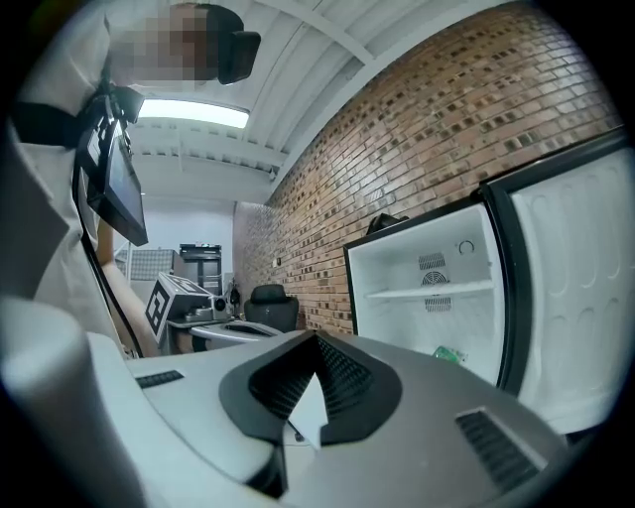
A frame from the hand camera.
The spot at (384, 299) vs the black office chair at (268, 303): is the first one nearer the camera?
Yes
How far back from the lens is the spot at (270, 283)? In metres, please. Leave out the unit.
2.09
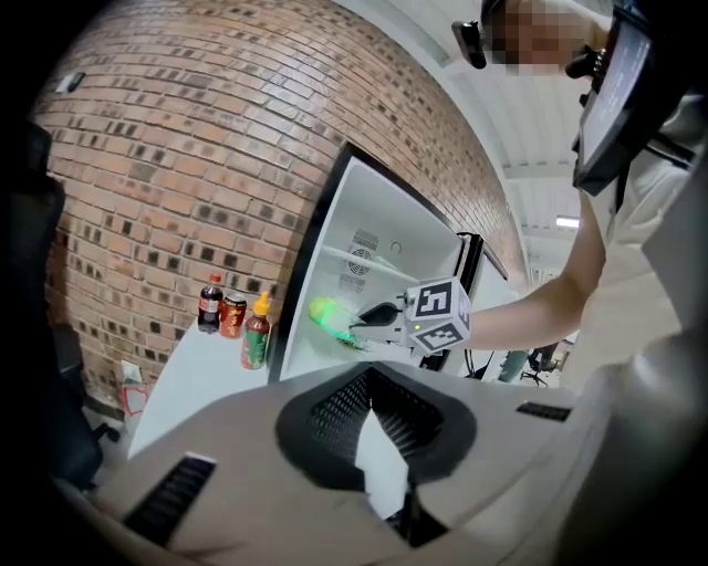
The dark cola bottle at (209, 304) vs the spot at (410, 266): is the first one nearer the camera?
Yes
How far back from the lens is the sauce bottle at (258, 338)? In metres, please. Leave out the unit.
0.29
